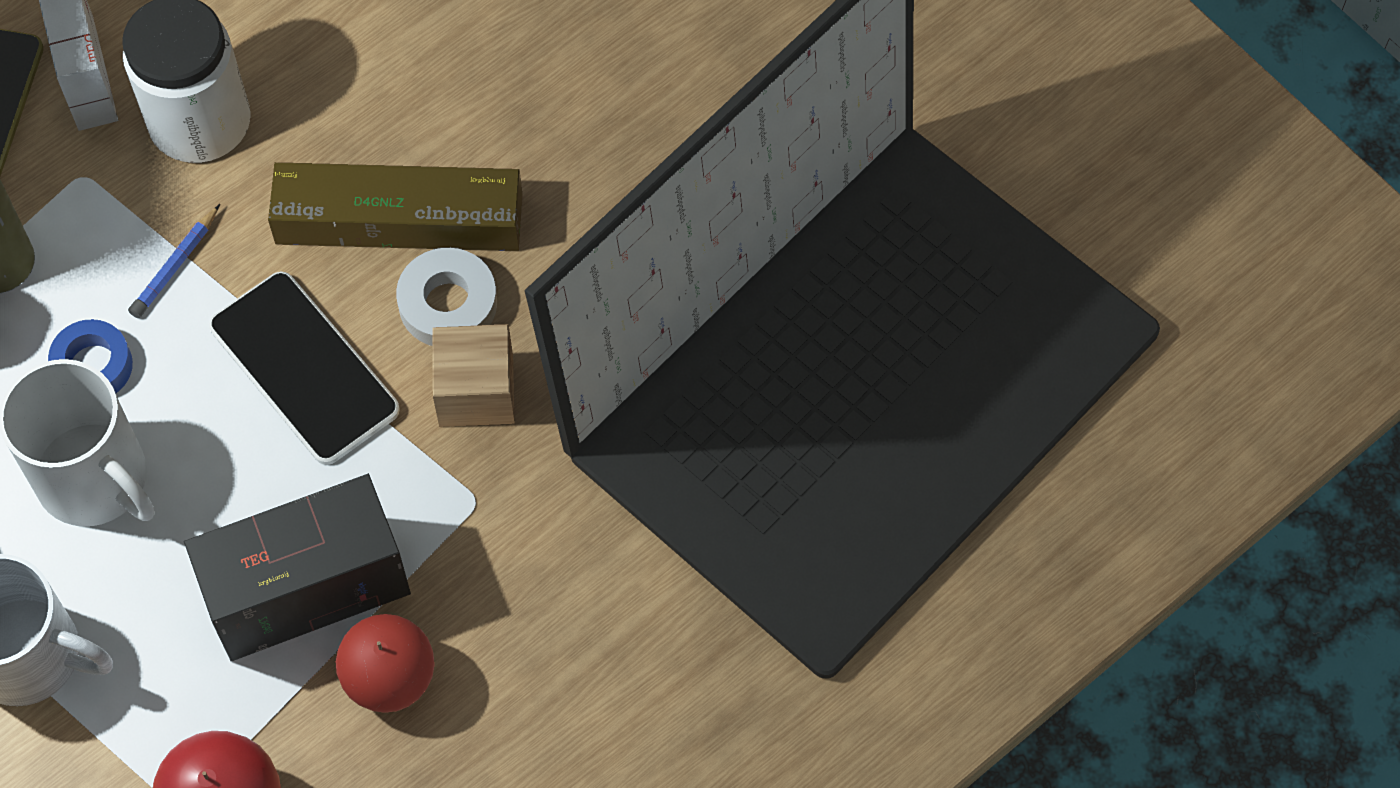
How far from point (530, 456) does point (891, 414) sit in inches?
9.93

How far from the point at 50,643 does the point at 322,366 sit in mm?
279

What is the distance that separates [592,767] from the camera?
5.808ft

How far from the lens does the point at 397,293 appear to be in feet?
6.215

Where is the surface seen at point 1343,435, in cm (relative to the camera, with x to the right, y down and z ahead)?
(44.9, 2.9, 187.1)

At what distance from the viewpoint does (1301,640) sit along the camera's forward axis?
8.332 ft

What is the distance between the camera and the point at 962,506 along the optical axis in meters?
1.835

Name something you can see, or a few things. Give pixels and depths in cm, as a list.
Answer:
- phone [304, 367]: 188.0 cm
- mug [38, 637]: 171.9 cm

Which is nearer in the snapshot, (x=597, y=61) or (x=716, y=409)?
(x=716, y=409)

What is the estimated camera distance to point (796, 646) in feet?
5.882

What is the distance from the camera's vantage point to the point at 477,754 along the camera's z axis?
1.774 m

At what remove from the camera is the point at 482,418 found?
1862 millimetres

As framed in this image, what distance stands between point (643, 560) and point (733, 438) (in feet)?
0.348

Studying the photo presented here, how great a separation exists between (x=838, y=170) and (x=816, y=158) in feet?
0.151

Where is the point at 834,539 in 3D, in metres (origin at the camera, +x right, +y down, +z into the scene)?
(0.091, 0.099, 1.825)

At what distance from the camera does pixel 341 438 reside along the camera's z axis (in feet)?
6.095

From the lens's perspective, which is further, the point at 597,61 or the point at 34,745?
the point at 597,61

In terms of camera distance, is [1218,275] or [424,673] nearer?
[424,673]
